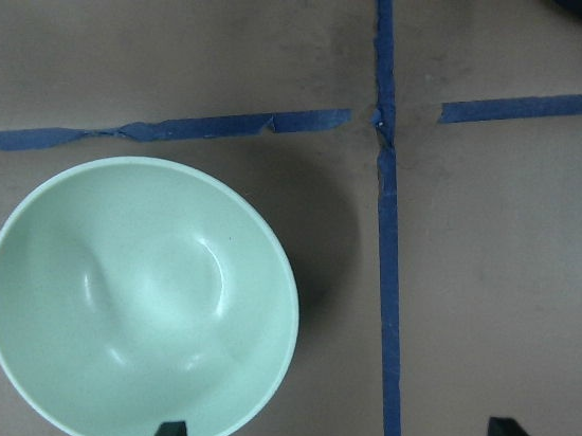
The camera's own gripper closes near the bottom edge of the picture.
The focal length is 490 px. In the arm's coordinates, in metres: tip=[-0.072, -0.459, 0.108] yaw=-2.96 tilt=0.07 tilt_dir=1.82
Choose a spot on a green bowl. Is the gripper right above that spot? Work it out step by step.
Green bowl: at (142, 302)
Spot straight below the gripper: (319, 325)
Error right in the image ≈ -0.096 m
Error up in the image ≈ 0.017 m
Image right, in the arm's axes = (cos(yaw), sin(yaw)) = (cos(-2.96), sin(-2.96)) = (-0.984, -0.181)
Image up, in the arm's axes = (-sin(yaw), cos(yaw)) = (0.181, -0.984)
Move = error right · image right + error up · image up = -0.096 · (-0.984, -0.181) + 0.017 · (0.181, -0.984) = (0.098, 0.001) m
New position = tip + move = (-0.072, -0.459) + (0.098, 0.001) = (0.026, -0.458) m
Length of the move = √(0.098² + 0.001²) = 0.098 m
Lined up (within 0.02 m)? 0.098 ≥ 0.02, so no
